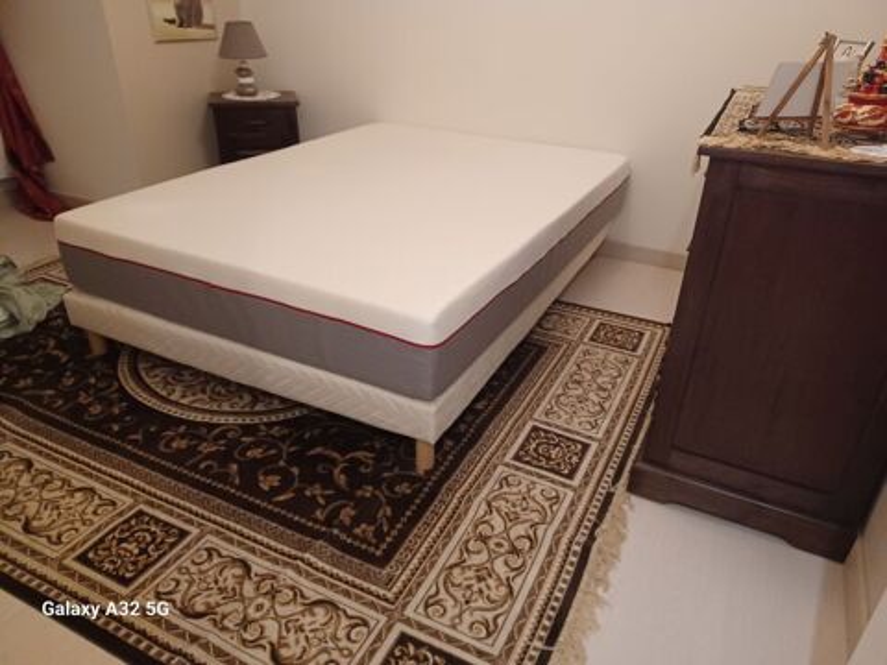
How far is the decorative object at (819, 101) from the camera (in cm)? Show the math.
Opposite edges: (835, 34), (819, 141)
True span ≈ 23.4 cm
Apparent span = √((835 - 819)² + (141 - 34)²) = 108 px
Focal length ≈ 640 px
Distance from the camera = focal length · true span / apparent span = 640 · 23.4 / 108 = 138.7 cm
